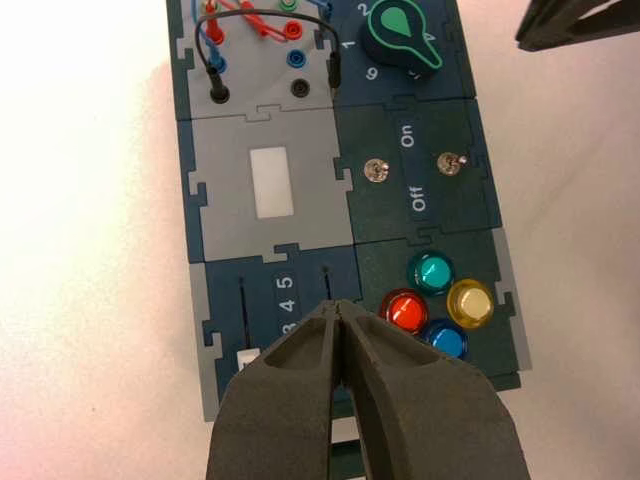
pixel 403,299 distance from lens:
28.5cm
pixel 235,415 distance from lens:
7.2cm
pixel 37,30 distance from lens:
38.1cm
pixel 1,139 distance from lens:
36.1cm
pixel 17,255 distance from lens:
34.8cm
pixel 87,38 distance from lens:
38.5cm
